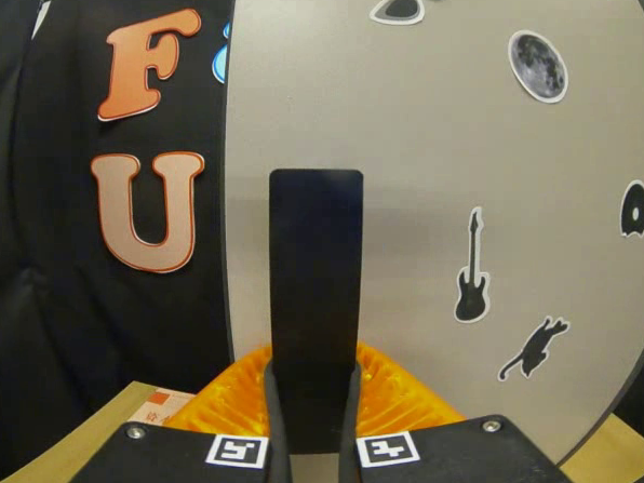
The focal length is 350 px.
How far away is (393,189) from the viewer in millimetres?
164

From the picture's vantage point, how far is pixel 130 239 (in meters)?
0.668

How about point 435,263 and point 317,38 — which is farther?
point 435,263

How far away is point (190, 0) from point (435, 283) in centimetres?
88.3

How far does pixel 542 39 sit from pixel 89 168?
32.61 inches

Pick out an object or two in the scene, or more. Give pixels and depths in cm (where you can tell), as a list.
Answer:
- pale grey shoe cabinet door (459, 150): 16.1 cm
- light wooden worktop (81, 453)

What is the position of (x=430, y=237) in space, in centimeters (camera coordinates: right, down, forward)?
(5.4, -0.1, 17.1)

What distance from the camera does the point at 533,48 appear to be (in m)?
0.149

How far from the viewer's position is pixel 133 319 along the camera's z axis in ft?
2.310

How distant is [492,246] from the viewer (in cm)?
17.4

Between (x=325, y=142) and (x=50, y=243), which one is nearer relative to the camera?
(x=325, y=142)

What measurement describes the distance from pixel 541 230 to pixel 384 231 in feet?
0.311

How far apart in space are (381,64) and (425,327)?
15.7 cm

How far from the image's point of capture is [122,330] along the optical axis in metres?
0.711

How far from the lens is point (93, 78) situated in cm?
62.4

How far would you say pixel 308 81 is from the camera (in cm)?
14.9

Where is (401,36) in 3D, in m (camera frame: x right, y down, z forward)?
(0.042, -0.116, 0.146)

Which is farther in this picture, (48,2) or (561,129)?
(48,2)
